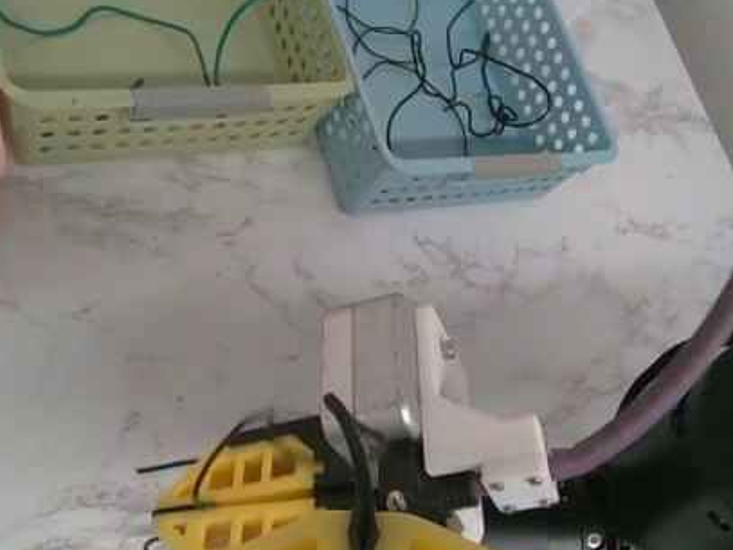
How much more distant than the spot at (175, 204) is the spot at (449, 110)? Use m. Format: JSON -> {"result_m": 0.136}
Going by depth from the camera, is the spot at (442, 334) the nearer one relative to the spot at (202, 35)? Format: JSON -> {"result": true}
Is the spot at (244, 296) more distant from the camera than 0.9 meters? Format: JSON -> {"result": false}
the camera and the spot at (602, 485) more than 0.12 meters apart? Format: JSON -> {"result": true}
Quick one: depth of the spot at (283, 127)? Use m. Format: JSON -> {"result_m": 0.485}
